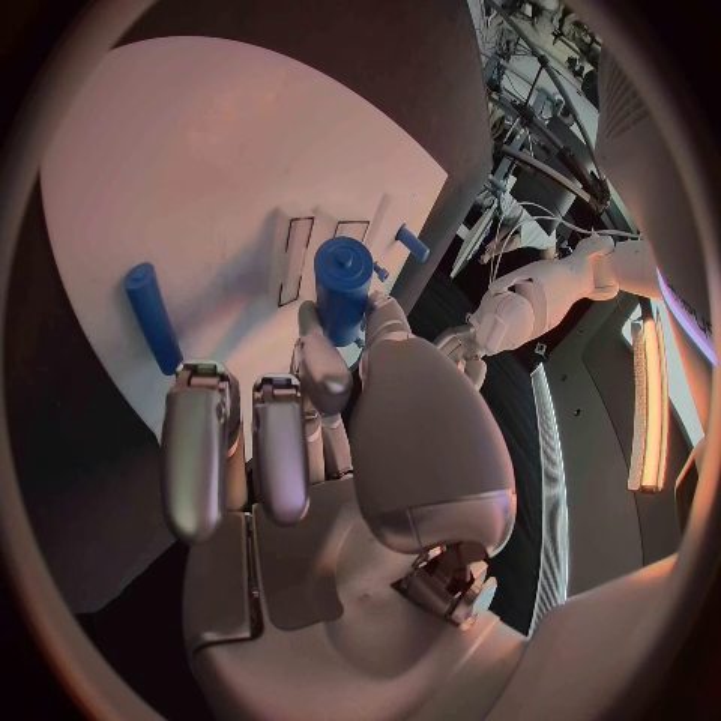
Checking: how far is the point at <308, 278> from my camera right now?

approx. 14.8 cm

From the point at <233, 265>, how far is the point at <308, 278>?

approx. 5.9 cm

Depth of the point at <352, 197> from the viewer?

approx. 13.9 cm

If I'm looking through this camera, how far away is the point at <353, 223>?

approx. 13.2 cm

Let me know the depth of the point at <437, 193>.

approx. 25.5 cm

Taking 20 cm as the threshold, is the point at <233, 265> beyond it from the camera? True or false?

false

